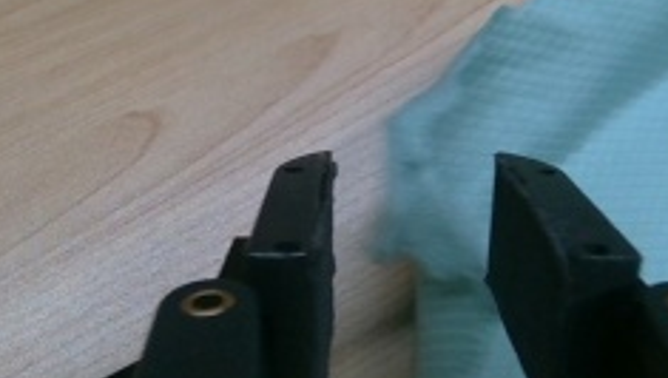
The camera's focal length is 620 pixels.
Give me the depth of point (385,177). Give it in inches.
about 5.8 in
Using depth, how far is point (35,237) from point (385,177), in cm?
about 8.1 cm
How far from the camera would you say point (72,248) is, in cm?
about 14.0 cm
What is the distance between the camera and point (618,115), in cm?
about 14.1 cm
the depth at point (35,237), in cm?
about 14.1 cm
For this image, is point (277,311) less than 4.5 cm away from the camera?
no
